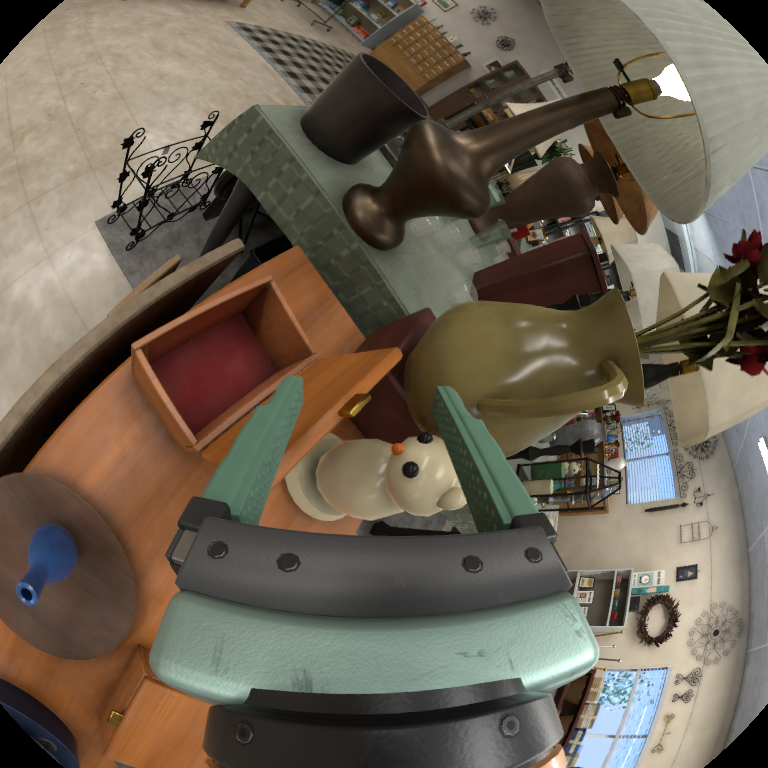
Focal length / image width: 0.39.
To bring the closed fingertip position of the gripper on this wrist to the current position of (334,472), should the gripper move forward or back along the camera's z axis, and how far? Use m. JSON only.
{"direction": "forward", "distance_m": 0.152}

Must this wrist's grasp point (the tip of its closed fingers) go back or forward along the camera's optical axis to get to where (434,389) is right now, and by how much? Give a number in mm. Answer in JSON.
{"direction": "forward", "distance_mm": 141}

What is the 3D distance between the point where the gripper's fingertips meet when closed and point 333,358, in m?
0.153

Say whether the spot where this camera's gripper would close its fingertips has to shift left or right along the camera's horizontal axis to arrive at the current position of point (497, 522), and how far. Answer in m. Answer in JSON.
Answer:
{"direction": "right", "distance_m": 0.043}

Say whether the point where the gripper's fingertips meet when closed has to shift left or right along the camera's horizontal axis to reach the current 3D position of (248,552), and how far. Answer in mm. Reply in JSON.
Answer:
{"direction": "left", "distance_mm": 19}

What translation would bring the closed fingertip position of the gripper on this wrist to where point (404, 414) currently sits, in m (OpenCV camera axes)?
(0.036, 0.035, 0.231)

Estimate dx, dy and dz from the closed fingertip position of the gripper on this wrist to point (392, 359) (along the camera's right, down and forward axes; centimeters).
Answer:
(1.6, -2.7, 8.9)

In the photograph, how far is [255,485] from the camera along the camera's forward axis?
85mm

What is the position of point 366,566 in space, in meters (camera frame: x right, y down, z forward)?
(-0.003, 0.035, 0.051)

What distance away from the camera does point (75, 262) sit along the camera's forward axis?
1.850 ft

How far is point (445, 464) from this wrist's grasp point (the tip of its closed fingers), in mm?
129

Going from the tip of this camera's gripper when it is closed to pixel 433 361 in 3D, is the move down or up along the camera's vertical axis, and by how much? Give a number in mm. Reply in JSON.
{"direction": "up", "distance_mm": 29}

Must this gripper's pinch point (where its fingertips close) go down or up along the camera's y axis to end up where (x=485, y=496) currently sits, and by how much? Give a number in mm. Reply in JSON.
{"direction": "down", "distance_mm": 31}

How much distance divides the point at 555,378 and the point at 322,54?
4137 mm

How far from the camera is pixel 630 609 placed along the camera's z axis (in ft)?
5.961

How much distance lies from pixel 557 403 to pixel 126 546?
434mm

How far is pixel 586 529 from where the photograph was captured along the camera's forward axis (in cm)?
325.6

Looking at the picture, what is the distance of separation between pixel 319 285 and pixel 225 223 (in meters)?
0.402

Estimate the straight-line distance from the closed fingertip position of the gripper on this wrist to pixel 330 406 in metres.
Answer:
0.048

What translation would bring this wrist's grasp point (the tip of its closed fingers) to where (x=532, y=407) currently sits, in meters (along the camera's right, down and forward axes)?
(0.126, 0.013, 0.050)
